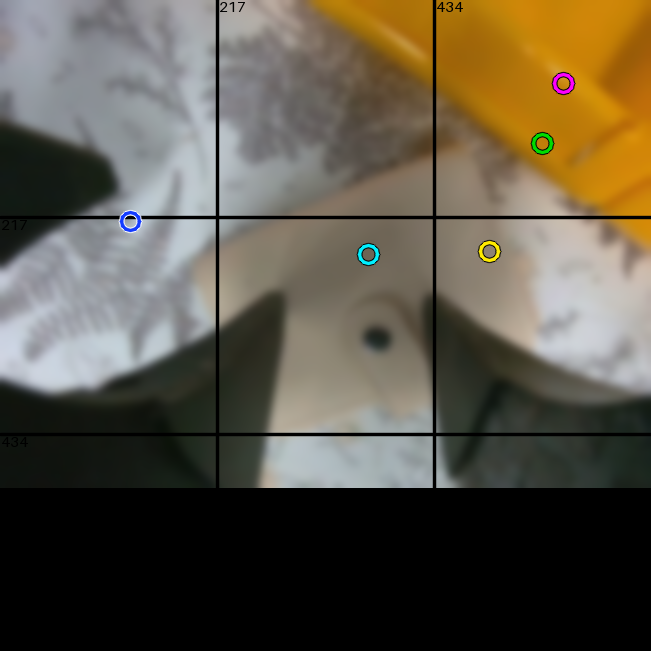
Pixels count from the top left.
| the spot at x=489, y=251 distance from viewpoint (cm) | 14.4 |
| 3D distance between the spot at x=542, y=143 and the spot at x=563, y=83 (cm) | 1.8 |
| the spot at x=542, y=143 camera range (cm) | 12.3 |
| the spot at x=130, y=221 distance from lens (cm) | 17.4 |
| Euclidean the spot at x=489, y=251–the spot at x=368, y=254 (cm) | 4.1 |
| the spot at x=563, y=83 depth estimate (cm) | 11.0 |
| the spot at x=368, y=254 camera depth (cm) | 14.8 |
